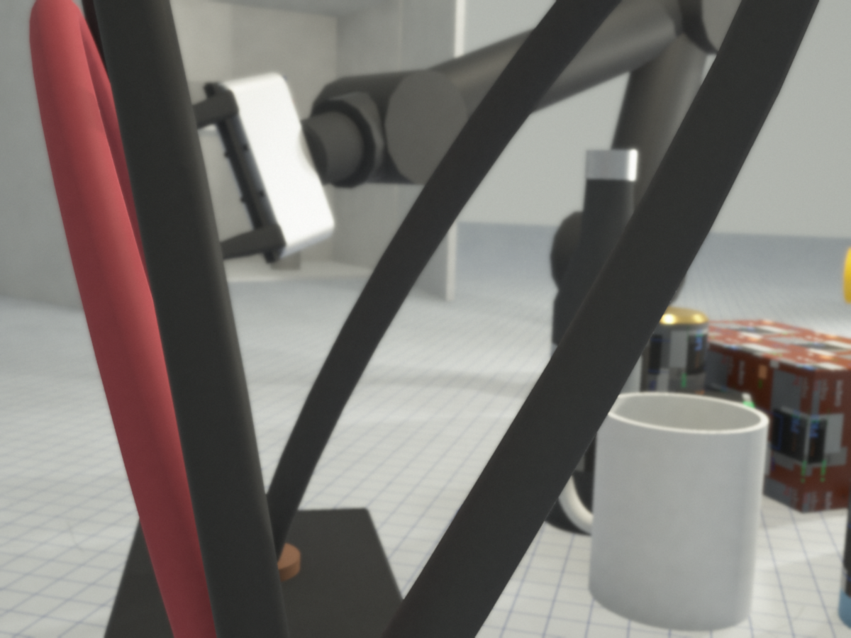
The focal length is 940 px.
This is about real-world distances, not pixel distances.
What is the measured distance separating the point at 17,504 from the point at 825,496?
523mm

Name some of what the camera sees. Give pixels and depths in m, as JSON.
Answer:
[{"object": "mug", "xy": [675, 510], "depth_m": 0.443}]

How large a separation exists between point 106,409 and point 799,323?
3.738 feet

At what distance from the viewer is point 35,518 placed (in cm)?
56.9

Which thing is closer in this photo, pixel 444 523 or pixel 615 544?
pixel 615 544

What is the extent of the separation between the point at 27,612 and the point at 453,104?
520 mm

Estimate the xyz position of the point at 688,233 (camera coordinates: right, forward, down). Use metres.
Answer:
(0.041, 0.146, -0.013)

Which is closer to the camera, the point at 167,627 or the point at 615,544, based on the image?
the point at 167,627

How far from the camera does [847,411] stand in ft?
2.036

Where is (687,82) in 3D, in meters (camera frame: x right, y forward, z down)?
(0.262, 0.942, -0.237)

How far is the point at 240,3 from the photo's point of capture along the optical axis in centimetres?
211.7

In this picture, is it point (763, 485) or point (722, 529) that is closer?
point (722, 529)

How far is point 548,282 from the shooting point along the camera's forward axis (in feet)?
6.791

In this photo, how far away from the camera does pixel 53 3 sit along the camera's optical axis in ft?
0.694

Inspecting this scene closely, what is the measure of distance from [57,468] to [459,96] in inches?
17.12

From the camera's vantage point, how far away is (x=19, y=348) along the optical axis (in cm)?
111.0

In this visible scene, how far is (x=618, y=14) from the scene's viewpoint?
90.1 cm

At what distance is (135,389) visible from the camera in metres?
0.140
